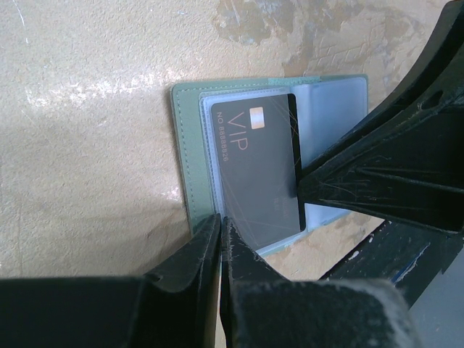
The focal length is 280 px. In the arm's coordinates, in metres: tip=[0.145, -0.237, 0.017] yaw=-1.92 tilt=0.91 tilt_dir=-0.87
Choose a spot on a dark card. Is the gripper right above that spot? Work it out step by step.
Dark card: pixel (255, 130)
Spot straight below the gripper: (215, 220)
Offset right in the picture ≈ 0.020 m
Offset up in the picture ≈ 0.049 m
Picture right, in the arm's axes = (cos(yaw), sin(yaw)) = (cos(-1.92), sin(-1.92)) = (-0.342, -0.940)
Picture up, in the arm's axes = (-sin(yaw), cos(yaw)) = (0.940, -0.342)
Move = offset right * picture right + offset up * picture up = 0.020 * (-0.342, -0.940) + 0.049 * (0.940, -0.342) = (0.039, -0.036) m
New position = tip + move = (0.145, -0.237) + (0.039, -0.036) = (0.184, -0.273) m
Distance to move = sqrt(0.039^2 + (-0.036)^2) = 0.053 m
Lined up (within 0.02 m)? 0.053 >= 0.02, so no
